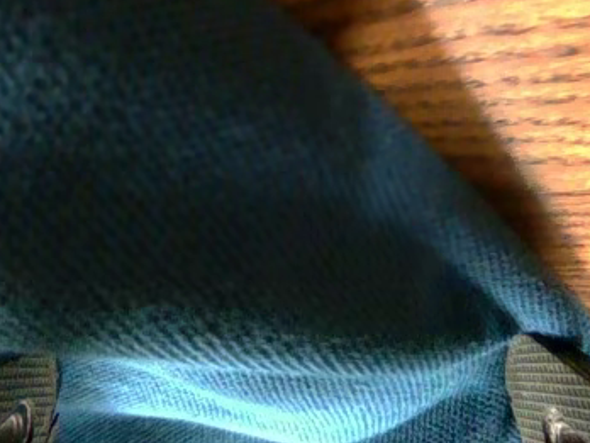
Q: Can you confirm the blue fabric near x=90, y=173 lies to the right of the end effector? (yes/no)
A: No.
Q: How far away does the blue fabric near x=90, y=173 sit from the point where this was shot?
A: 5.7 cm.
Q: How big a vertical shift, in the gripper's frame, aims the gripper at the blue fabric near x=90, y=173?
A: Up: 4.5 cm.
